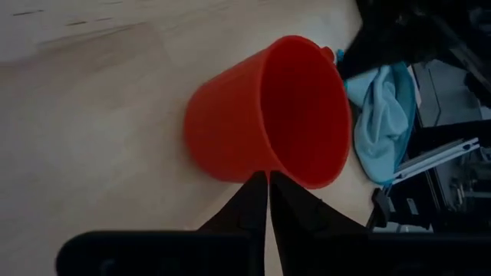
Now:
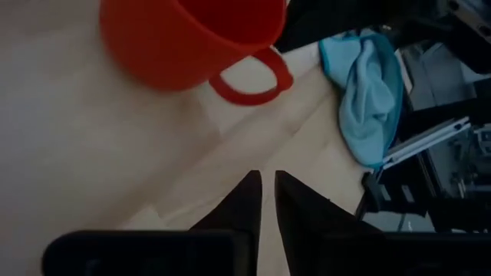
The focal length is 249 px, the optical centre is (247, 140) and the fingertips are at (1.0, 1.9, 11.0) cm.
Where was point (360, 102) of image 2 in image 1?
[375, 122]
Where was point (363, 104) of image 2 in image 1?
[378, 125]
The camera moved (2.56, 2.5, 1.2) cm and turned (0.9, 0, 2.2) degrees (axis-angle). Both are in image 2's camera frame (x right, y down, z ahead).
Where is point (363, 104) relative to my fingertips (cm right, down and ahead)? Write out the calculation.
Same point in image 1: (378, 125)
Lens distortion: small
With the camera's turn undone = (378, 125) rotated by (-0.9, 0, -2.2) degrees = (377, 124)
Shift in y = 124 − 104 = 20 px
Pixels from centre = 124 − 140 = -16 px
Depth = (focal length × move down − pixels from centre × move ahead) / shift = (249 × 2.5 − (-16) × 1.2) / 20 = (622.5 − (-19.2)) / 20 = 641.7 / 20 = 32.1 cm
Right of the camera = (x − centre x) × depth / focal length = (363 − 247) × 32.1 / 249 = 15.0 cm
Down from the camera = (y − centre y) × depth / focal length = (104 − 140) × 32.1 / 249 = -4.6 cm
From the fingertips = (right, down, depth) − fingertips = (15.0, -4.6, 32.1) − (1.0, 1.9, 11.0) = (14.0, -6.5, 21.1) cm
Is that point where the fingertips would close? no
